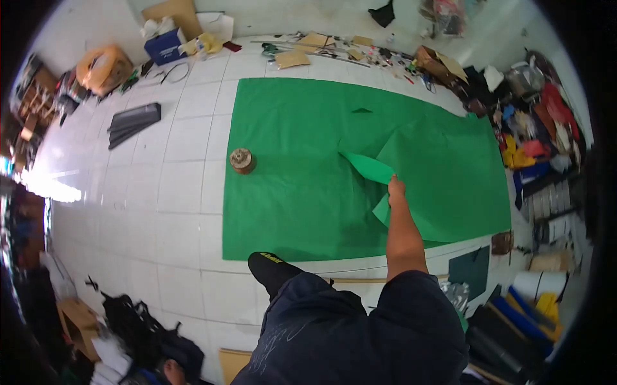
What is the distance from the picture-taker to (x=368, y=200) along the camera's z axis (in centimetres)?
142.1

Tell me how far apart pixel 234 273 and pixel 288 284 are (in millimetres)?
789

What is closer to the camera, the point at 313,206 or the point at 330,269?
the point at 330,269

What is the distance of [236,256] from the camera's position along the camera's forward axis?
1176mm

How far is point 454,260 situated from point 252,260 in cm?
160.7

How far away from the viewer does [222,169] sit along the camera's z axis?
4.272 ft

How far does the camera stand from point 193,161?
1.273m

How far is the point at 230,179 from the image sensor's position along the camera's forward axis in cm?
128.8

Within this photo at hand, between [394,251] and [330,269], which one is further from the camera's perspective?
[330,269]

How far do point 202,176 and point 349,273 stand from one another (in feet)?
3.882

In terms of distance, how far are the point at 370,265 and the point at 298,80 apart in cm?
161.2

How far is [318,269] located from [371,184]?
2.448 ft

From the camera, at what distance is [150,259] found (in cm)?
110.1

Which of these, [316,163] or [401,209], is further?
[316,163]

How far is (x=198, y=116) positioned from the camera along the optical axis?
1.354m

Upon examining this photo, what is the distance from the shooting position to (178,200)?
1.206 meters

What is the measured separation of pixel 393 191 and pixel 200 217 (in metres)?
1.213

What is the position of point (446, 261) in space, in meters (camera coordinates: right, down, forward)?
(1.242, 0.603, 1.366)

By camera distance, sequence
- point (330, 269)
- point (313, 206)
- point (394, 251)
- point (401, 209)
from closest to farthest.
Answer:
point (394, 251), point (401, 209), point (330, 269), point (313, 206)

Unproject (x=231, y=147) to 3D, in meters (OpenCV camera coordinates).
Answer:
(-0.555, -0.327, 1.331)

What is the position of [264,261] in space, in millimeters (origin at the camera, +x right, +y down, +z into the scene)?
(-164, 258, 695)

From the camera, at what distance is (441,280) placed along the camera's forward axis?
134.3cm

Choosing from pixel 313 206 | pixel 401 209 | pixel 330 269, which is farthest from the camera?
pixel 313 206
